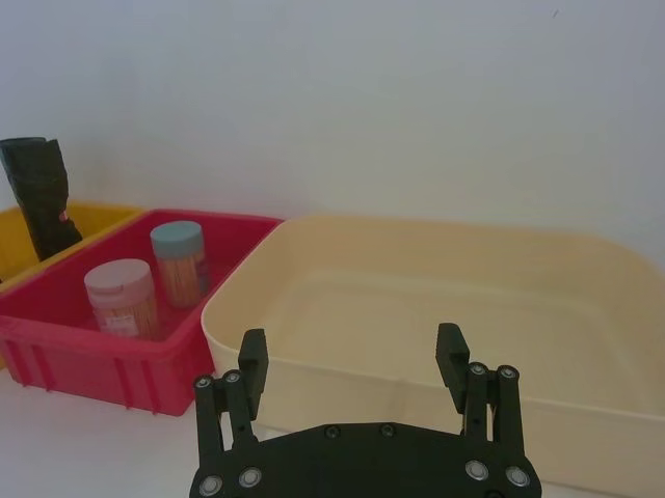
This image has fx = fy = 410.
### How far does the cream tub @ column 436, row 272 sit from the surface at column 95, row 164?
It comes to 449 millimeters.

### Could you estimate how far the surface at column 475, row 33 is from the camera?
It's roughly 372 millimeters from the lens.

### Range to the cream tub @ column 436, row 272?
Roughly 462 millimeters from the viewpoint.

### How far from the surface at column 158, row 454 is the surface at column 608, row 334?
Around 401 millimeters, point to point.

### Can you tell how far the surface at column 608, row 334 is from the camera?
It's roughly 386 millimeters from the lens.

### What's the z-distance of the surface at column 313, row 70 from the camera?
Its depth is about 417 millimeters.

